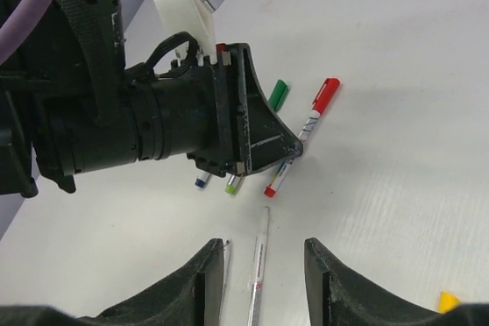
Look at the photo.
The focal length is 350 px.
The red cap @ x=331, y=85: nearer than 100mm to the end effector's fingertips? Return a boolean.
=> false
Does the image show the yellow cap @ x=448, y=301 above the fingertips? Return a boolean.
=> false
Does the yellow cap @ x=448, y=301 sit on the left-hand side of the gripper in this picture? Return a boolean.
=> false
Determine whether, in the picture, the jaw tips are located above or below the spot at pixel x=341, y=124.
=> below
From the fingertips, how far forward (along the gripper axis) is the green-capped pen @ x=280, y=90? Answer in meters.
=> about 0.265m
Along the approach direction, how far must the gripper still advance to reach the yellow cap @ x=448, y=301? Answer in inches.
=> about 0.5in
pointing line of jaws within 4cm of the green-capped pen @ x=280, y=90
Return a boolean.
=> false
